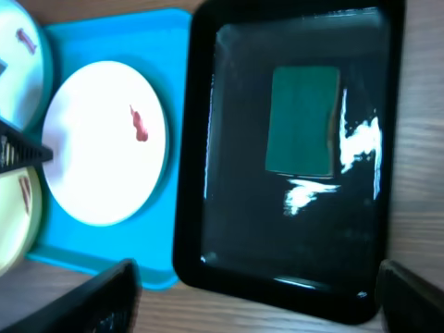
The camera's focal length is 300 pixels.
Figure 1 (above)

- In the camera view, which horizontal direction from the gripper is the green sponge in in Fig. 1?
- right
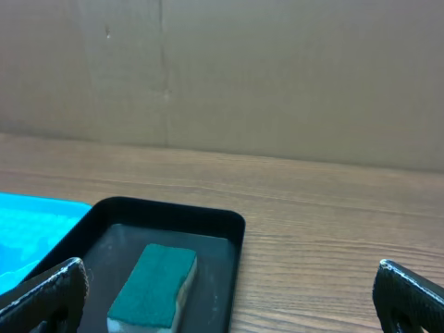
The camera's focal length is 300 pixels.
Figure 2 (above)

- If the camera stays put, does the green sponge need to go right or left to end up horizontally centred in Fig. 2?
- right
